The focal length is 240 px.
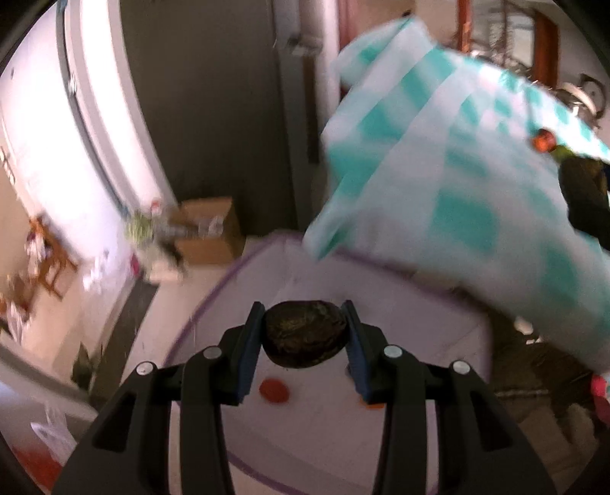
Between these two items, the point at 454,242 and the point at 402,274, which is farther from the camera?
the point at 402,274

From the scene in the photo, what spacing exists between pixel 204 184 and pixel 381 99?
33.04 inches

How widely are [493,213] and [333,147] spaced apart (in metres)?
0.169

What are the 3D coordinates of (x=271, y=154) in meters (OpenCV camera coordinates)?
(-0.114, -0.335, 0.762)

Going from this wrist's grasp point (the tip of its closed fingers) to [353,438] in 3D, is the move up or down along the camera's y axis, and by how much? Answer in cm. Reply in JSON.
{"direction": "down", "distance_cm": 21.2}

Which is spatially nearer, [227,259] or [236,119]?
[236,119]

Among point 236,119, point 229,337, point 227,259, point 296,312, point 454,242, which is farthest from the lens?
point 227,259

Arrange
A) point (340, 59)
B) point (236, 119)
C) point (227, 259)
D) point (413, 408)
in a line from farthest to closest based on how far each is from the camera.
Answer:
point (227, 259) > point (236, 119) > point (340, 59) > point (413, 408)

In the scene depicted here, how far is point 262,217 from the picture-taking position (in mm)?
999

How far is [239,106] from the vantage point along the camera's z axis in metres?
0.628

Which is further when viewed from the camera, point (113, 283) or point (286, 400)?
point (113, 283)

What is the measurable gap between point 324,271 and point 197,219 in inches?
33.25

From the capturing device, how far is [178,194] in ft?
3.148

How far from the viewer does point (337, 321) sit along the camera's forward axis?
99 mm

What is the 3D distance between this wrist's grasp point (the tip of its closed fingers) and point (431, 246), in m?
0.115

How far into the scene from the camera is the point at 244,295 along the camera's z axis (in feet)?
1.084

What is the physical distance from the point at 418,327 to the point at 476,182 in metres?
0.216

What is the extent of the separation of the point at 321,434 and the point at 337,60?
616 mm

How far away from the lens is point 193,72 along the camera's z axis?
52.8 centimetres

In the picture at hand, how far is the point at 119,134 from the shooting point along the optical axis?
0.693 m

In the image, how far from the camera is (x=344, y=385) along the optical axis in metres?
0.285

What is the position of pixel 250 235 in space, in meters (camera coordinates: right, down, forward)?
(-0.253, -0.076, 1.095)

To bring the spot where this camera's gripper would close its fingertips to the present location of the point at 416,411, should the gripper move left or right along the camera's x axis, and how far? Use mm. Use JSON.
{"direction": "right", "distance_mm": 29}

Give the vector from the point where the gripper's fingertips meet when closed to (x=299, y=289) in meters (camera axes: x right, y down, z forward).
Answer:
(-0.008, 0.030, 0.265)

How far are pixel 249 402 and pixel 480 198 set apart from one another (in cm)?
36.9

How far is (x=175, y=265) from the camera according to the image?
3.186ft

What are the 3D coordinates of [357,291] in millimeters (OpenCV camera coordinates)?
(77, 58, 331)
